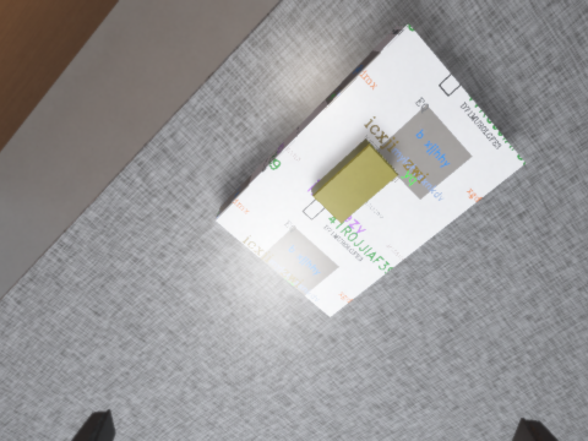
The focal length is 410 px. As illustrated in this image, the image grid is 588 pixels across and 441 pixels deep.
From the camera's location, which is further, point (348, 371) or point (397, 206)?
point (348, 371)

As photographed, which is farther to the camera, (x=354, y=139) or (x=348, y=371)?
(x=348, y=371)

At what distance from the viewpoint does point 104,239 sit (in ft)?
1.37

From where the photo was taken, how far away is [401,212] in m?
0.37

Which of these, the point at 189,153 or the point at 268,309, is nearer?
the point at 189,153

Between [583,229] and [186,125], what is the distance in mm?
391

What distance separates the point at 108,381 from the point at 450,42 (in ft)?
1.69

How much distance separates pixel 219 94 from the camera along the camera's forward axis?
14.14 inches

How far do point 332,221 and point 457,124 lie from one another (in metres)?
0.13

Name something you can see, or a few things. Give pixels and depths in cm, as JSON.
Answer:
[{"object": "block", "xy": [353, 181], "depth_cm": 33.6}, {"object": "book", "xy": [407, 211], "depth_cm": 36.9}]

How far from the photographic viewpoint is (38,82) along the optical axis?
3.513ft

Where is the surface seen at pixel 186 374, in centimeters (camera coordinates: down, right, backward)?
(18.4, -12.9, -49.1)

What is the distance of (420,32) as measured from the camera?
341mm

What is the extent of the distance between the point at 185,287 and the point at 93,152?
0.99 meters

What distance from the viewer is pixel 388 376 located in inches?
19.38

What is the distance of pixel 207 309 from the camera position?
1.484 feet

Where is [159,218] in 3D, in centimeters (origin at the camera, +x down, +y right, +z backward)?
(-0.2, -13.4, -40.7)

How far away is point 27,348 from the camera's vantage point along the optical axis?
1.558 feet
